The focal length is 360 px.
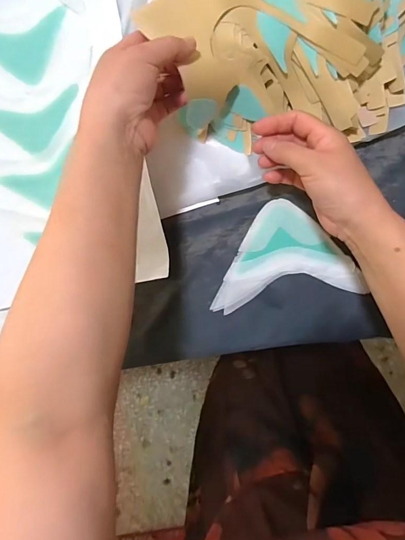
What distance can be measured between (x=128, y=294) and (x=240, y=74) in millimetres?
239

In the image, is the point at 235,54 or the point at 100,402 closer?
the point at 100,402

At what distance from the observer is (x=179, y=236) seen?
17.60 inches

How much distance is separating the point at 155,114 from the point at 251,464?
0.459m

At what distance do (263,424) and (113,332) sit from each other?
439 mm

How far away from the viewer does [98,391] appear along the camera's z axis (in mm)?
260

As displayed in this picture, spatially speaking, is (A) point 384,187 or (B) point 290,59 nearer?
(B) point 290,59

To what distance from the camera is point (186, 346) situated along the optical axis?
1.574 feet

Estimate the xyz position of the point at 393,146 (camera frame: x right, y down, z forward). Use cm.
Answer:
(22.3, -14.4, 38.6)

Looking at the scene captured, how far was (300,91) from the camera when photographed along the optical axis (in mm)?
357

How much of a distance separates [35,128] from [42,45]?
95mm

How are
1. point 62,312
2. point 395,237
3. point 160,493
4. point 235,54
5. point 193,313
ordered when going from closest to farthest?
point 62,312 < point 395,237 < point 235,54 < point 193,313 < point 160,493

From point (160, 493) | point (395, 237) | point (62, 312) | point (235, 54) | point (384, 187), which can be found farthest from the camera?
point (160, 493)

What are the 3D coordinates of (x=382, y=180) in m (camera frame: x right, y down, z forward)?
(0.212, -0.107, 0.397)

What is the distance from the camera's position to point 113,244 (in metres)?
0.263

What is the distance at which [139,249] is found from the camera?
0.409 metres

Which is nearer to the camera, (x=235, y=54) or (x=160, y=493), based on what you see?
(x=235, y=54)

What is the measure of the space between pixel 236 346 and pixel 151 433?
1.130m

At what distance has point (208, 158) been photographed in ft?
1.334

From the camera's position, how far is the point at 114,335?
0.893 ft

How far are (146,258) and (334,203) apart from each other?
21.8 cm

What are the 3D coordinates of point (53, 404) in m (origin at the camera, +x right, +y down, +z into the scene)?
(-0.089, 0.078, 0.240)

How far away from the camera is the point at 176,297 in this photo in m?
0.470
